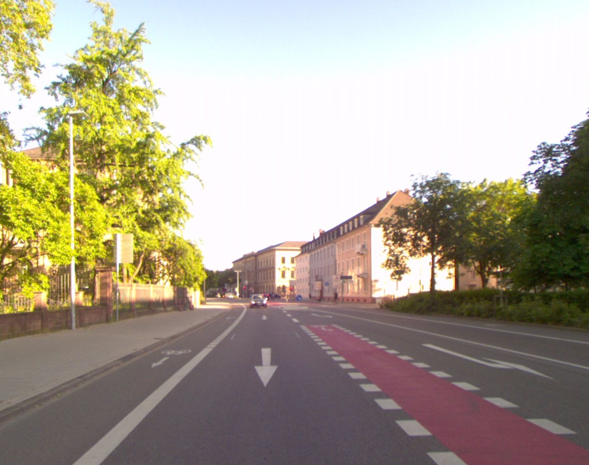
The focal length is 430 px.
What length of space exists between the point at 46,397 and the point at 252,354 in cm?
551

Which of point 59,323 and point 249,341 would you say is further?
point 59,323

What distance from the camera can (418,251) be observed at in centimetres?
3422

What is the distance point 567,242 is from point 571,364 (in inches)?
1058

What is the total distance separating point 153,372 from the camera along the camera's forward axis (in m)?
8.74

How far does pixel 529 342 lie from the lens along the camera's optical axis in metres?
13.3

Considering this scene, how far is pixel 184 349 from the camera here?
12.5 m

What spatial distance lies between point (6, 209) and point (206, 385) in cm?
1194

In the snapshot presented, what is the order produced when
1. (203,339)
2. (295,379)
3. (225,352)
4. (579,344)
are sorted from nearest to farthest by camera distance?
(295,379), (225,352), (579,344), (203,339)

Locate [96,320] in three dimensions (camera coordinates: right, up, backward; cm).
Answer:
(-912, -407, -1896)

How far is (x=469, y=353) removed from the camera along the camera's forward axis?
35.0 feet

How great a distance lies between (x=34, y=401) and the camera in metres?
6.15

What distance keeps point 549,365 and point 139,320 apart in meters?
20.2

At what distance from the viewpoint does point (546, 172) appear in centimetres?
1845

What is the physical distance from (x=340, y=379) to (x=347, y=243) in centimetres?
6667

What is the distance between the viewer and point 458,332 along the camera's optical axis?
1683 cm

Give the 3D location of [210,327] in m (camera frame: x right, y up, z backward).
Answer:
(-4.26, -4.80, -20.98)

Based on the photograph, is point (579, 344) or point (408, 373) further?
point (579, 344)

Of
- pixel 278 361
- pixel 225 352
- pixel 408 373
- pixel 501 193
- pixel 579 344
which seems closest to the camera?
pixel 408 373

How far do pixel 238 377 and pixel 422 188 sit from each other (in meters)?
26.1

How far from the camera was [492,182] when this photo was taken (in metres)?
45.3

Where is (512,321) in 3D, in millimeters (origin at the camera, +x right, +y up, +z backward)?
(11072, -4626, -21894)

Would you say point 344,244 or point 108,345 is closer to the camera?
point 108,345
